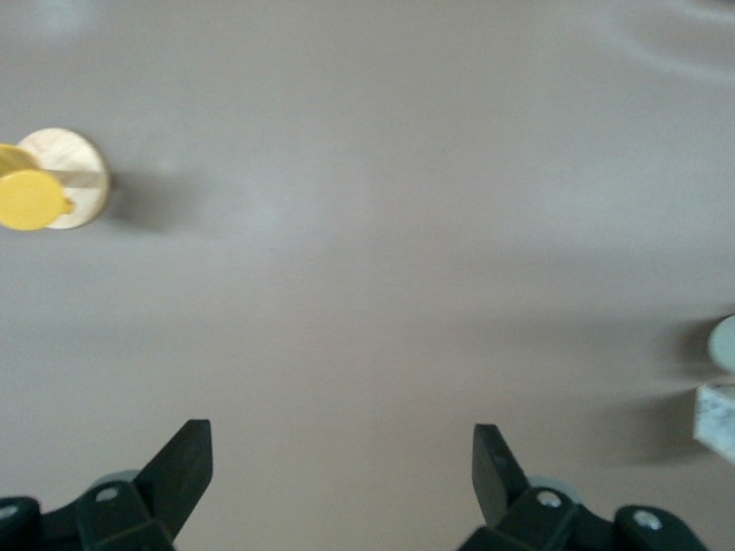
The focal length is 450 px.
Estimate depth: the spot at pixel x=298, y=30. Round it.
approx. 55 centimeters

How far is the spot at pixel x=534, y=212 from the spot at pixel x=298, y=30? Round it.
approx. 37 centimeters

How far is it from the spot at pixel x=445, y=374 over to the spot at pixel x=32, y=300? Round it.
approx. 58 centimeters

Camera distance of the spot at pixel x=519, y=147? Round it.
approx. 55 centimeters

Tell me the distance from the viewpoint to the spot at pixel x=39, y=269. Round it.
approx. 61 centimeters

What's the z-distance of the spot at pixel x=32, y=300 from the camera? Round it.
approx. 61 centimeters

